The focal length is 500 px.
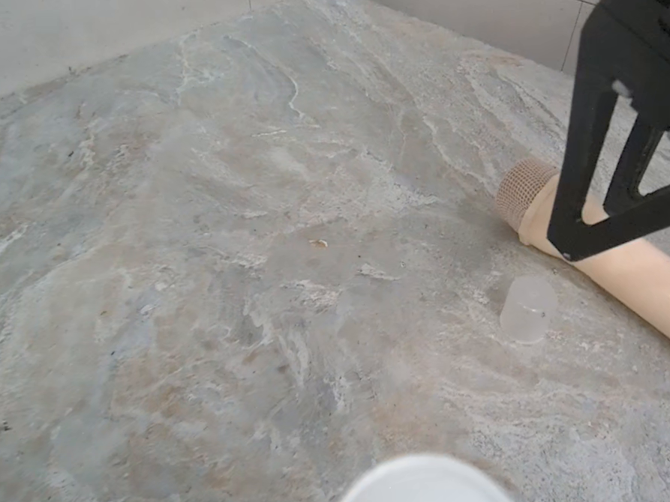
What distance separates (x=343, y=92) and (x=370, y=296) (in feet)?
0.75

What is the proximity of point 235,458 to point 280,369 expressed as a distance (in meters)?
0.04

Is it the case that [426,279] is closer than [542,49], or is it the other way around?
[426,279]

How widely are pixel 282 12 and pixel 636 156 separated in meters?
0.48

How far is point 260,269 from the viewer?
306 millimetres

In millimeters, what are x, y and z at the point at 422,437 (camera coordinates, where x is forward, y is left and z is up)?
(231, -42, -81)

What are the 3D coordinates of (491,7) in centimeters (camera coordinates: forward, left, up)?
(58.0, -18.9, 27.2)

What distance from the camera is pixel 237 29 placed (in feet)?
1.79

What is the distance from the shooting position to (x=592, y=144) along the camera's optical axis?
159 mm

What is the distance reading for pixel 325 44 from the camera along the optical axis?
526 millimetres

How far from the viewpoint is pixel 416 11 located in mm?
654

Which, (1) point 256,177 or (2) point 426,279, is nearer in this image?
(2) point 426,279

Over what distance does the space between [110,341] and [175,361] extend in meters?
0.04

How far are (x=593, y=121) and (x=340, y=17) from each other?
0.47m

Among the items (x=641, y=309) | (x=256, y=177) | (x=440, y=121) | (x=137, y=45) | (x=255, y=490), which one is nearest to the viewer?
(x=255, y=490)

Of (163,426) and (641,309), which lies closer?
(163,426)

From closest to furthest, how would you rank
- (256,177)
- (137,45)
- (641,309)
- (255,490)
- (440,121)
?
1. (255,490)
2. (641,309)
3. (256,177)
4. (440,121)
5. (137,45)

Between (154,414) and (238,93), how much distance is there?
11.30 inches

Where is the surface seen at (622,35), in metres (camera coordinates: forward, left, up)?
(0.134, -0.082, 0.057)

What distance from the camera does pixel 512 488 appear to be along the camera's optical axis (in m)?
0.21

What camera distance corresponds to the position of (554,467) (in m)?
0.22

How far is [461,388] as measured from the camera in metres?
0.25

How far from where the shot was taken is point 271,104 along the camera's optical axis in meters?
0.44
